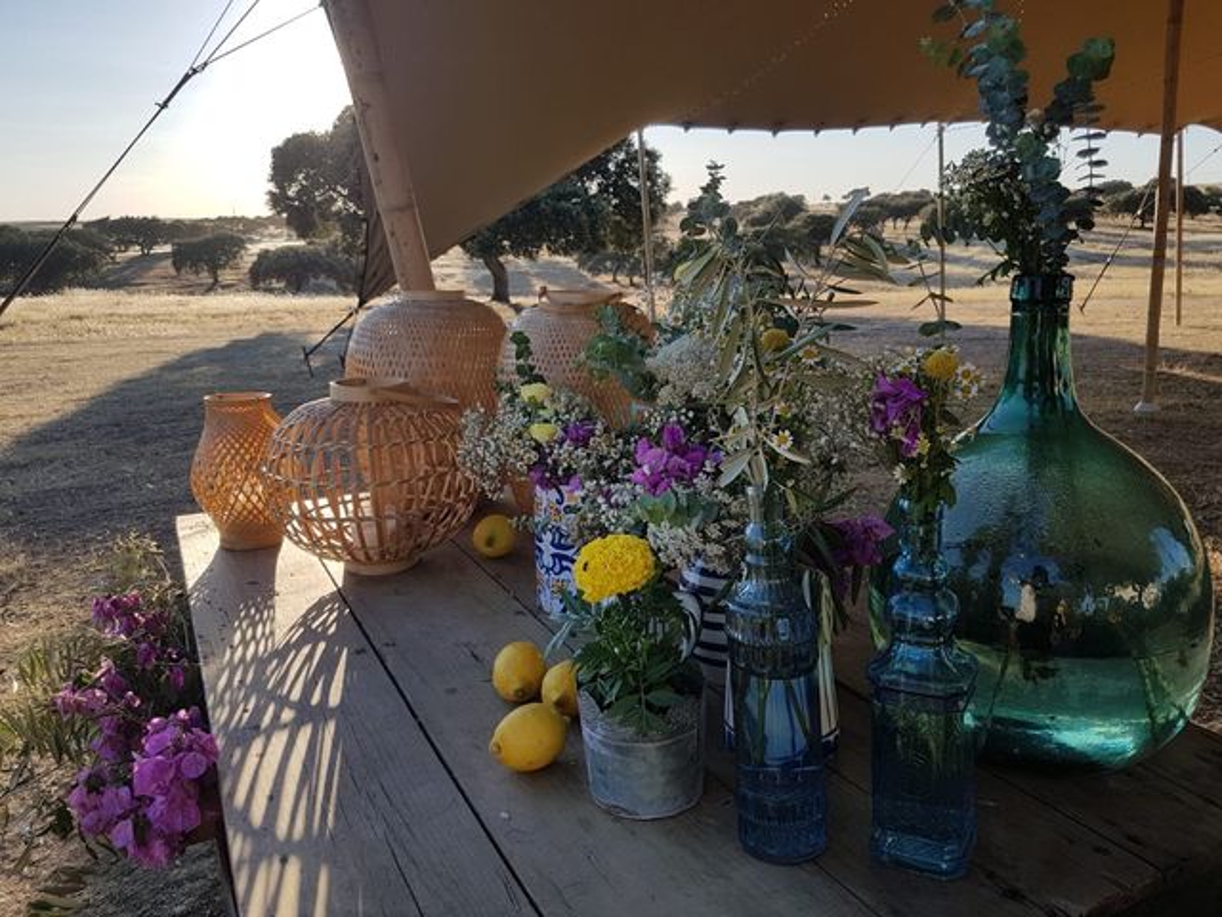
From where this photo was taken, how far away is the galvanized metal bucket seen at [646, 761]?
The camera is separated from the galvanized metal bucket seen at [646, 761] by 1.143 metres.
How far back from the lens is the blue glass bottle seen at [923, 713]?
The blue glass bottle seen at [923, 713] sits 1.031 metres from the camera.
How much distance separates the camera from the spot at pixel [1096, 635]?
From the viewpoint of this photo, the spot at pixel [1096, 635] is 1.108 metres away.
Measure how far the galvanized metal bucket seen at [646, 761] and the blue glass bottle seen at [923, 713] are from each other.
distance from the galvanized metal bucket seen at [646, 761] to the blue glass bottle seen at [923, 713] is roughly 0.258 metres
